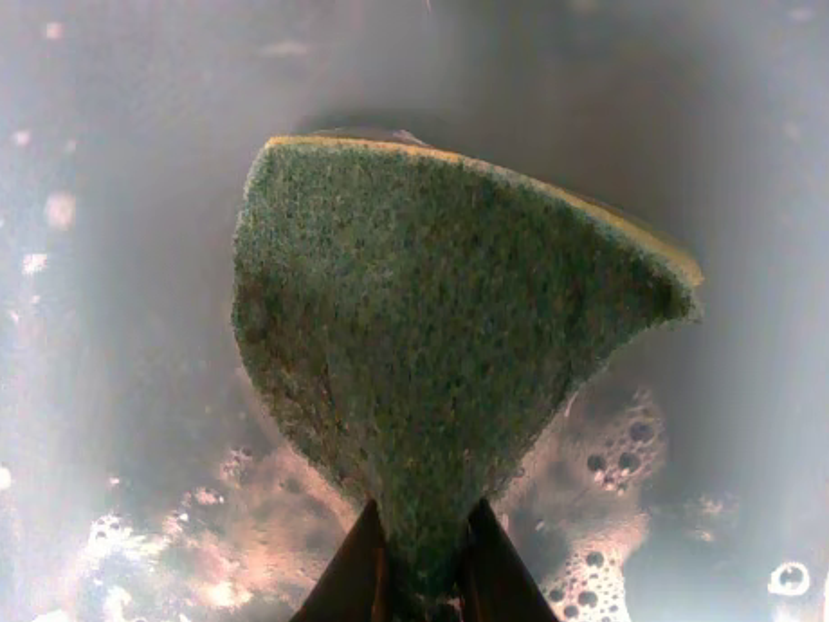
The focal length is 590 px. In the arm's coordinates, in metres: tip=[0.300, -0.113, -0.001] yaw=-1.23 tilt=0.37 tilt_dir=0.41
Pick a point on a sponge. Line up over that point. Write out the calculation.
Sponge: pixel (422, 343)
Going straight down, the gripper lands at: (421, 532)
Error right in the image ≈ 0.000 m
Error up in the image ≈ 0.033 m
Image right, in the arm's axes = (cos(yaw), sin(yaw)) = (cos(-1.23), sin(-1.23)) = (0.334, -0.942)
Image up, in the arm's axes = (-sin(yaw), cos(yaw)) = (0.942, 0.334)
Move = error right × image right + error up × image up = 0.000 × (0.334, -0.942) + 0.033 × (0.942, 0.334) = (0.031, 0.011) m
Target = tip + move = (0.300, -0.113) + (0.031, 0.011) = (0.331, -0.102) m
Length of the move = √(0.031² + 0.011²) = 0.033 m
Lined up already (within 0.02 m)? 0.033 ≥ 0.02, so no
